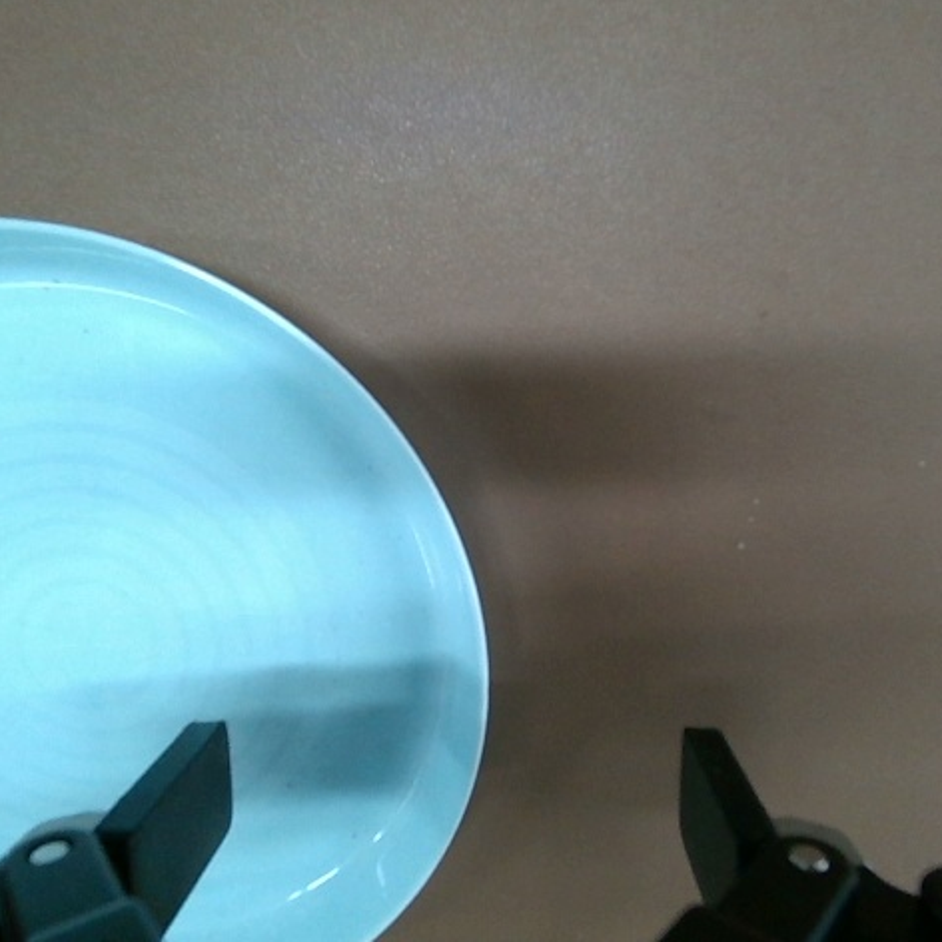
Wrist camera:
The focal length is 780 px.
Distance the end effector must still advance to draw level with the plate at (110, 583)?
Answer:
14 mm.
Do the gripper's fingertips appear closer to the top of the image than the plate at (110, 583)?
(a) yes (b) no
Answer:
(b)
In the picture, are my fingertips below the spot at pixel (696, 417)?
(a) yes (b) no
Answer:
(a)
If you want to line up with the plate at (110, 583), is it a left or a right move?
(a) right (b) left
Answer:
(b)
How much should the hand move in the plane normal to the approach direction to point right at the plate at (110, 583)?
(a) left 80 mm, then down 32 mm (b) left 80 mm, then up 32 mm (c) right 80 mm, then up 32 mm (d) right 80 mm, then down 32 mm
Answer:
(b)
